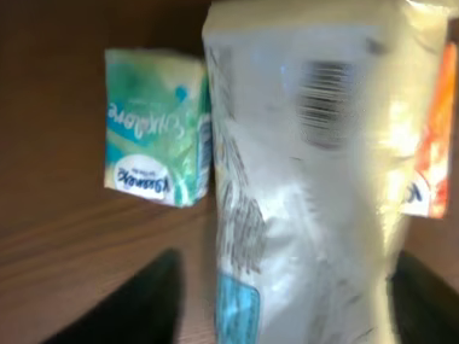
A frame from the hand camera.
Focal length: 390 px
Operator: If a robot mixed up left and right and fetched what it thought was the left one of the barcode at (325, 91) and the red packet at (429, 188) in this image, which would it bring, the barcode or the red packet at (429, 188)?
Robot: The red packet
Operator: If someone meant to list the red packet at (429, 188) and the barcode from right to left but mistakenly went left to right, which would they name first, the red packet at (429, 188) or the barcode?
Robot: The barcode
Operator: Ranked by vertical place in the image, with rank 1 nearest the top edge, which of the red packet at (429, 188) or the barcode has the higher-numbered rank?
Robot: The red packet
